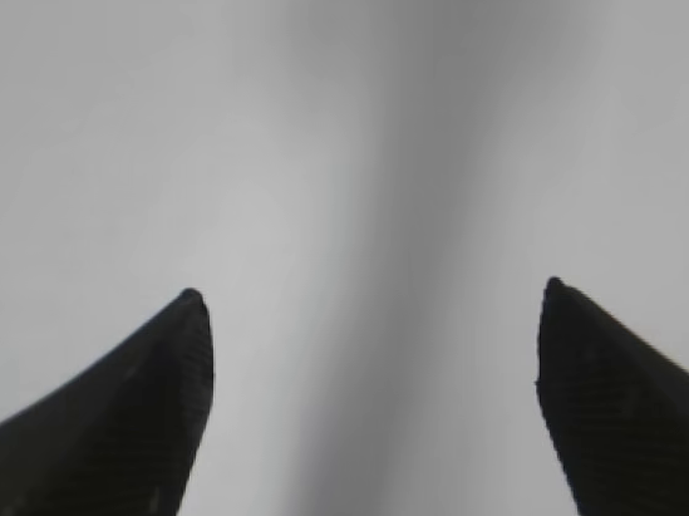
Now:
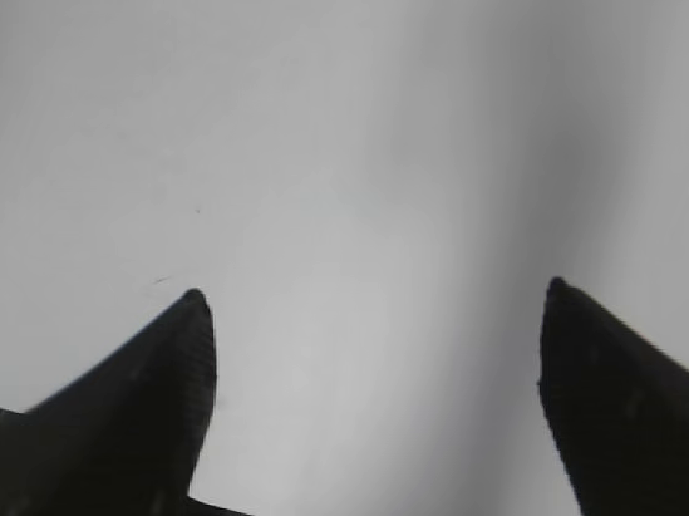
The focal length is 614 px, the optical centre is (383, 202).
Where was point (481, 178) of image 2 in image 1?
[330, 341]
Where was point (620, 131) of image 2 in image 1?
[489, 269]
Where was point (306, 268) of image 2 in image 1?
hidden
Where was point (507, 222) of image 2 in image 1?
[366, 386]
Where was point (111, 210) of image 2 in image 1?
out of view
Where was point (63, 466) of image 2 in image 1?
on the gripper
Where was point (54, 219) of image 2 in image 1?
out of view
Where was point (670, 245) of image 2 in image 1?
hidden
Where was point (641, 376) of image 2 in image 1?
on the gripper
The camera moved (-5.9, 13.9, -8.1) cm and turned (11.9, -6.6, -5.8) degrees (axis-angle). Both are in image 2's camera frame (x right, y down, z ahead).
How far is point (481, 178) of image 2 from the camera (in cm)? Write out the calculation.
Match in image 1: (330, 341)
Lens distortion: small
Corrected for the turn = (330, 341) rotated by (-11.9, 6.6, 5.8) degrees = (378, 480)
Parallax in y = 480 - 178 = 302 px
Pixels from centre = 480 - 202 = 278 px
Depth = (focal length * move down - pixels from centre * move ahead) / parallax = (614 * 13.9 - 278 * (-8.1)) / 302 = (8534.6 - (-2251.8)) / 302 = 10786.4 / 302 = 35.7 cm
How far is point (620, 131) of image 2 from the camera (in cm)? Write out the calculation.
Match in image 1: (489, 269)
Lens distortion: small
Corrected for the turn = (489, 269) rotated by (-11.9, 6.6, 5.8) degrees = (556, 422)
Parallax in y = 422 - 131 = 291 px
Pixels from centre = 422 - 202 = 220 px
Depth = (focal length * move down - pixels from centre * move ahead) / parallax = (614 * 13.9 - 220 * (-8.1)) / 291 = (8534.6 - (-1782)) / 291 = 10316.6 / 291 = 35.5 cm
